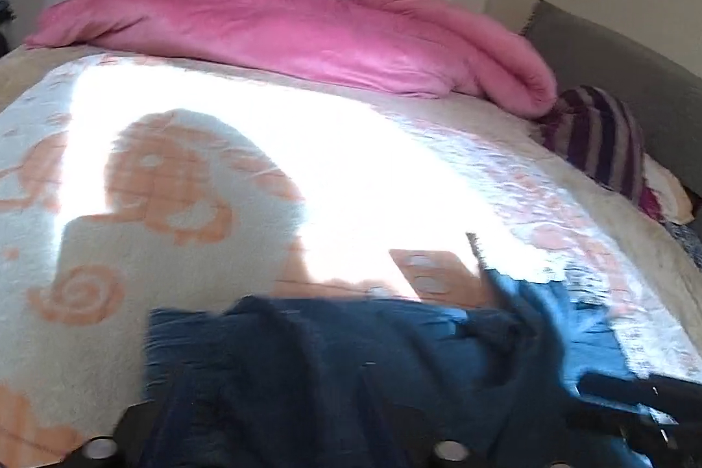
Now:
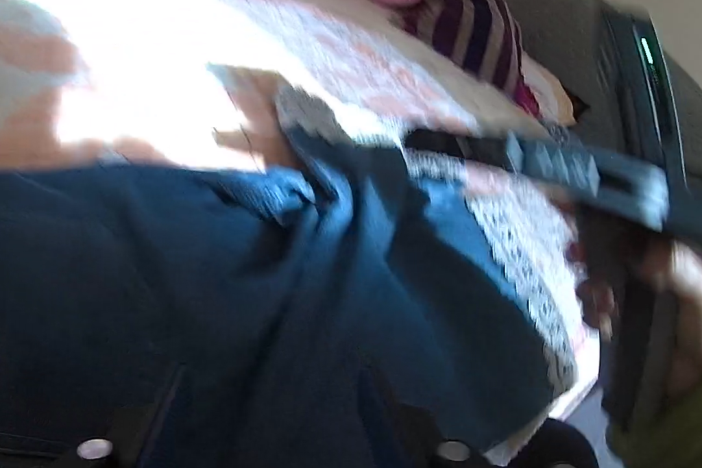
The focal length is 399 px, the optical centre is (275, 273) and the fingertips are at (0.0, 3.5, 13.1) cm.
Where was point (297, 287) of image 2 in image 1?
[518, 396]
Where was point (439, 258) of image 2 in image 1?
[595, 372]
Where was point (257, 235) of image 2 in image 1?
[490, 358]
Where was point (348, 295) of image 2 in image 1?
[544, 401]
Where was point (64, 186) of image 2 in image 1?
[364, 316]
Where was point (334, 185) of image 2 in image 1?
[532, 322]
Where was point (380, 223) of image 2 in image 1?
[559, 348]
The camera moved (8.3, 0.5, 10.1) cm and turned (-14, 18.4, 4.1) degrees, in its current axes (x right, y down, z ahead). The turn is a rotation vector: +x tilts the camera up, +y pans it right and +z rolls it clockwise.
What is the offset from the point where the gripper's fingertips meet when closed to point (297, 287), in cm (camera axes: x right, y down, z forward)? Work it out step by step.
In image 1: (518, 396)
Lens distortion: too large to triangulate
Depth by eye: about 20.7 cm
Right of the camera = (x - centre x) * depth / focal length = (297 - 275) * 20.7 / 399 = 1.1 cm
Down from the camera = (y - centre y) * depth / focal length = (287 - 273) * 20.7 / 399 = 0.7 cm
From the fingertips = (right, down, depth) - fingertips = (1.1, 0.7, 20.7) - (0.0, 3.5, 13.1) = (1.1, -2.8, 7.6) cm
Between the fingers? no
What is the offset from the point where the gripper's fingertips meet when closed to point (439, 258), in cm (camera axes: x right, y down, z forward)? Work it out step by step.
In image 1: (595, 372)
Lens distortion: too large to triangulate
Depth by eye: about 27.2 cm
Right of the camera: about 11.9 cm
Down from the camera: about -1.1 cm
From the fingertips = (right, down, depth) - fingertips = (11.9, -1.1, 27.2) - (0.0, 3.5, 13.1) = (11.9, -4.6, 14.1) cm
Between the fingers? no
